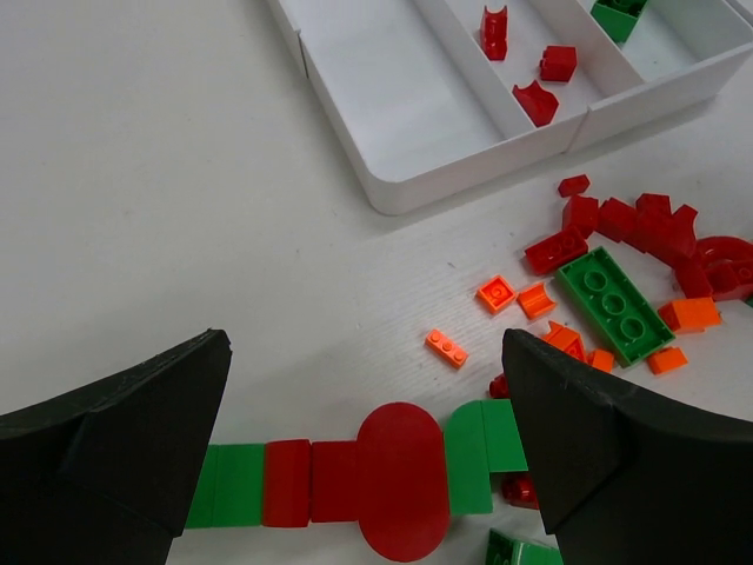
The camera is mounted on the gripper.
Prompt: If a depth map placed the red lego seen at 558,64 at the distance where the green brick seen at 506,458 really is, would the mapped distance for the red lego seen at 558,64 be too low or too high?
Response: Too low

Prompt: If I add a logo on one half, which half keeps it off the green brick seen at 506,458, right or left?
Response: Left

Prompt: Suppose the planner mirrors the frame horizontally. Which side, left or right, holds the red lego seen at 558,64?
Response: Left

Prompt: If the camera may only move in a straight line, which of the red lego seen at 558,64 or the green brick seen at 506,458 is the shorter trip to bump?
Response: The green brick

